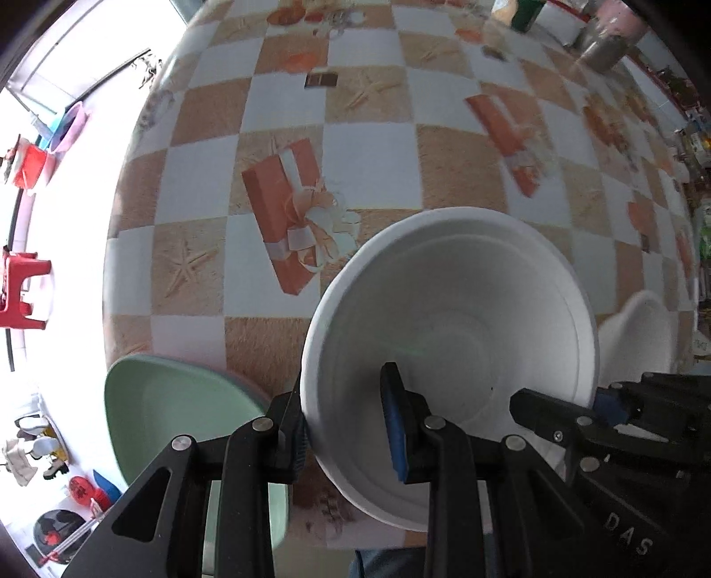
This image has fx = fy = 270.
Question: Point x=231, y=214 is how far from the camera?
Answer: Its depth is about 17.5 centimeters.

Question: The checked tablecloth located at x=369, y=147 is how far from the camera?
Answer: Its depth is about 17.9 centimeters.

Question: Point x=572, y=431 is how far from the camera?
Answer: Its depth is about 7.7 centimeters.

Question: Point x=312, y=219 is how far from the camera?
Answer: Its depth is about 17.5 centimeters.

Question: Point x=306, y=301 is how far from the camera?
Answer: Its depth is about 17.4 centimeters.

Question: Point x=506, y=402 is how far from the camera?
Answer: Its depth is about 12.5 centimeters.

